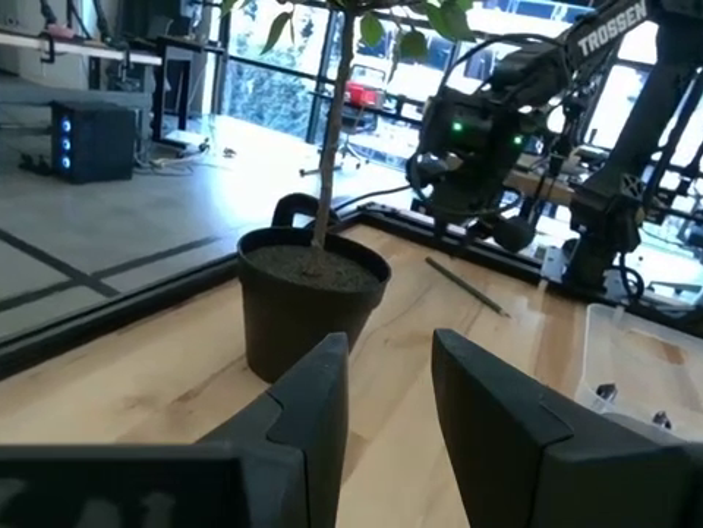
> Which is farther from the spot the photo was taken from, point [626, 279] or point [208, 298]?
Point [626, 279]
> Point [494, 345]: less than 30 cm from camera? True or false?
False
> Tell which is farther away: point [453, 392] or point [87, 342].
Point [87, 342]
> how far away is point [114, 380] from the camera in this shot
33.7 cm
> the depth at point [530, 373]?
47.6 cm
> Point [494, 345] from point [114, 380], distance?
37.1 cm
> In the actual world, point [530, 373] is how far from point [453, 392]?
42.6 cm
